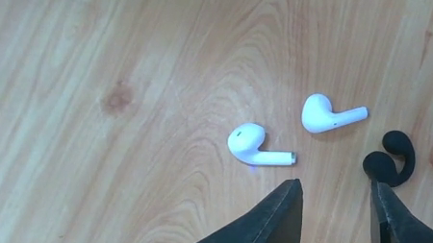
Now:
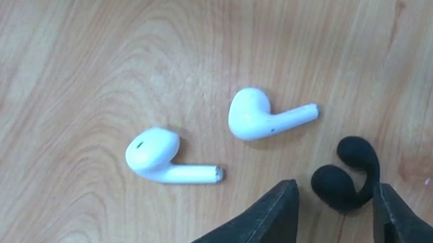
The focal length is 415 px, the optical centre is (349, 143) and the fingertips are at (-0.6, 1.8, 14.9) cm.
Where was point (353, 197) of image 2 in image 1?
[395, 177]
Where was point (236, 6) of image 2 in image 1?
[305, 35]
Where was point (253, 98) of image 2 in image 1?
[320, 101]
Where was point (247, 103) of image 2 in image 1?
[316, 105]
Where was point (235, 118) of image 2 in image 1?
[306, 116]
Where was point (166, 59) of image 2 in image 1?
[255, 74]
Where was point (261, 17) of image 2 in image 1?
[324, 43]
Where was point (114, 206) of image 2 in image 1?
[215, 181]
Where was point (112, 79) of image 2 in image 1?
[215, 88]
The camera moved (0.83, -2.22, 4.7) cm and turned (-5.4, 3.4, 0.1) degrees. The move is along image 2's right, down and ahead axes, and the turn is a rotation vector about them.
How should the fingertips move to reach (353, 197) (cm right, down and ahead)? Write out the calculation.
Same point in image 1: (395, 177)
Lens distortion: small
Corrected for the turn = (395, 177) rotated by (5.4, -3.4, -0.1) degrees = (370, 138)
Shift in y = 138 - 197 = -59 px
Pixels from centre = 138 - 143 = -5 px
Depth = (focal length * move down - pixels from centre * move ahead) / shift = (415 * (-2.22) - (-5) * 4.7) / (-59) = (-921.3 - (-23.5)) / (-59) = -897.8 / (-59) = 15.2 cm
Right of the camera = (x - centre x) * depth / focal length = (353 - 349) * 15.2 / 415 = 0.1 cm
Down from the camera = (y - centre y) * depth / focal length = (197 - 143) * 15.2 / 415 = 2.0 cm
Offset = (right, down, depth) - fingertips = (0.1, 2.0, 15.2) - (-0.6, 1.8, 14.9) = (0.7, 0.2, 0.3) cm
Would closing now pinch that exact spot? yes
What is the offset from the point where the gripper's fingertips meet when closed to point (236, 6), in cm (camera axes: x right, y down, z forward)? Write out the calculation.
Same point in image 1: (305, 35)
Lens distortion: small
Corrected for the turn = (305, 35) rotated by (5.4, -3.4, -0.1) degrees = (278, -9)
Shift in x = 278 - 236 = 42 px
Pixels from centre = 278 - 349 = -71 px
Depth = (focal length * move right - pixels from centre * move ahead) / shift = (415 * 0.83 - (-71) * 4.7) / 42 = (344.45 - (-333.7)) / 42 = 678.15 / 42 = 16.1 cm
Right of the camera = (x - centre x) * depth / focal length = (236 - 349) * 16.1 / 415 = -4.4 cm
Down from the camera = (y - centre y) * depth / focal length = (6 - 143) * 16.1 / 415 = -5.3 cm
Offset = (right, down, depth) - fingertips = (-4.4, -5.3, 16.1) - (-0.6, 1.8, 14.9) = (-3.8, -7.1, 1.2) cm
Would closing now pinch that exact spot? no
